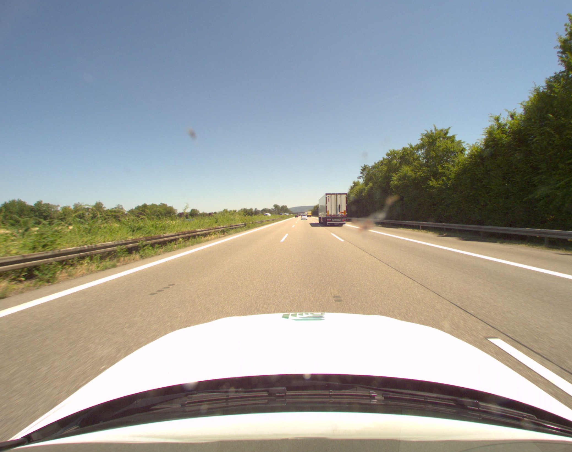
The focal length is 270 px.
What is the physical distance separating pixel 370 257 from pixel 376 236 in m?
8.73

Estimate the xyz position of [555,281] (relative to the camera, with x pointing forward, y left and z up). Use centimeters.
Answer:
(555, -585, -118)

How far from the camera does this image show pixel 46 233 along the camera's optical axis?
7059mm

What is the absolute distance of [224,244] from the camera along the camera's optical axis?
1418 cm

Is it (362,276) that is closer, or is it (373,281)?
(373,281)

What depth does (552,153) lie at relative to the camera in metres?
12.1

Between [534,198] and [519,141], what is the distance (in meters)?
3.42

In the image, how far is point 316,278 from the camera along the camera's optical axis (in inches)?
250

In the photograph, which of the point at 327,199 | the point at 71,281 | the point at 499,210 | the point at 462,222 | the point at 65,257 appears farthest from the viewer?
the point at 327,199

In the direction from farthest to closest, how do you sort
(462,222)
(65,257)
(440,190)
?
1. (440,190)
2. (462,222)
3. (65,257)

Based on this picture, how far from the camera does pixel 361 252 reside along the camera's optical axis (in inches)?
408

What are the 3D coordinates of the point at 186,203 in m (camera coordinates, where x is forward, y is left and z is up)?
(17.23, 6.27, 1.46)

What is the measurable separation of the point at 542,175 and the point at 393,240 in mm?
7901

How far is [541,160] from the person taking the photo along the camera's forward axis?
41.7 ft

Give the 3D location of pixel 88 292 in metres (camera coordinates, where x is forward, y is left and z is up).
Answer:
(5.69, 3.97, -1.31)

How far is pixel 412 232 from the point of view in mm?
19977

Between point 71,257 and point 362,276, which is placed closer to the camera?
point 362,276

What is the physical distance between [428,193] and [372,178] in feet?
88.1

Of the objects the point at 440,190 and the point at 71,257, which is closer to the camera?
the point at 71,257

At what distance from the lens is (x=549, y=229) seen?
1250cm

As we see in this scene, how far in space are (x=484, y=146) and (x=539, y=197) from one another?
20.9 ft

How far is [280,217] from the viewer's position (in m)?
76.0

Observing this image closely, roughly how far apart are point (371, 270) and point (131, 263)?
25.2 feet
